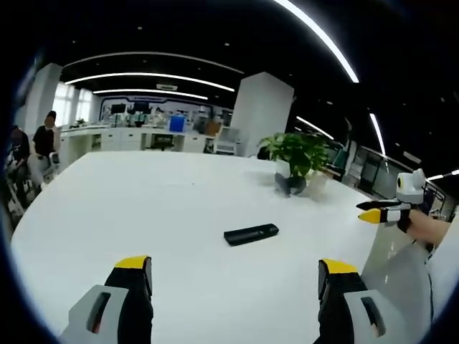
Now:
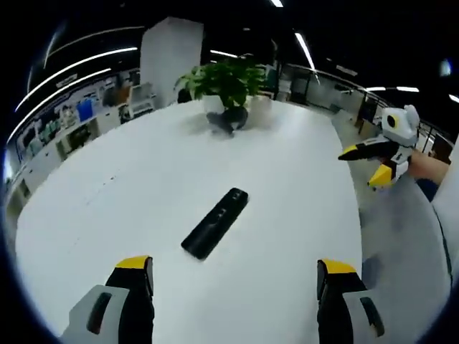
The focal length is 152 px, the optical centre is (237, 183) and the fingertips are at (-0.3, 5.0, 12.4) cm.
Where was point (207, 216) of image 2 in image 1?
[248, 228]
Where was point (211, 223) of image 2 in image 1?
[248, 233]
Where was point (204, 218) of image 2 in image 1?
[245, 228]
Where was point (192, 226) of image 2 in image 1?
[235, 230]
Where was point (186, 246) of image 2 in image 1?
[225, 235]
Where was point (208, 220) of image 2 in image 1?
[247, 230]
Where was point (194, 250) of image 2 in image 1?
[230, 238]
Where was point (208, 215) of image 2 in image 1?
[248, 228]
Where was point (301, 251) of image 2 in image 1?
[308, 275]
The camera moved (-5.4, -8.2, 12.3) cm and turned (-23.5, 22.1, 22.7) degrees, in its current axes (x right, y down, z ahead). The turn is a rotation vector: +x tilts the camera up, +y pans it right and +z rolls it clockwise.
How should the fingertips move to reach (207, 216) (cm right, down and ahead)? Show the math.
Match in image 1: (248, 228)
Lens distortion: small
Without the rotation = (248, 228) rotated by (23.5, -22.1, -22.7) degrees = (194, 170)
Shift in y = 170 - 216 = -46 px
Pixels from centre = 170 - 183 = -13 px
Depth = (focal length · move down - pixels from centre · move ahead) / shift = (152 · (-8.2) - (-13) · 12.3) / (-46) = (-1246.4 - (-159.9)) / (-46) = -1086.5 / (-46) = 23.6 cm
Right of the camera = (x - centre x) · depth / focal length = (207 - 237) · 23.6 / 152 = -4.7 cm
Down from the camera = (y - centre y) · depth / focal length = (216 - 183) · 23.6 / 152 = 5.1 cm
Offset = (right, down, depth) - fingertips = (-4.7, 5.1, 23.6) - (-0.3, 5.0, 12.4) = (-4.4, 0.1, 11.2) cm
Is that point where the fingertips would close? no
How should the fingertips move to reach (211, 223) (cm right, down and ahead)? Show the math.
Match in image 1: (248, 233)
Lens distortion: small
Without the rotation = (248, 233) rotated by (23.5, -22.1, -22.7) degrees = (196, 174)
Shift in y = 174 - 223 = -49 px
Pixels from centre = 174 - 183 = -9 px
Depth = (focal length · move down - pixels from centre · move ahead) / shift = (152 · (-8.2) - (-9) · 12.3) / (-49) = (-1246.4 - (-110.7)) / (-49) = -1135.7 / (-49) = 23.2 cm
Right of the camera ≈ -4.1 cm
Down from the camera ≈ 6.4 cm
Offset = (right, down, depth) - fingertips = (-4.1, 6.4, 23.2) - (-0.3, 5.0, 12.4) = (-3.8, 1.4, 10.8) cm
Is that point where the fingertips would close? no
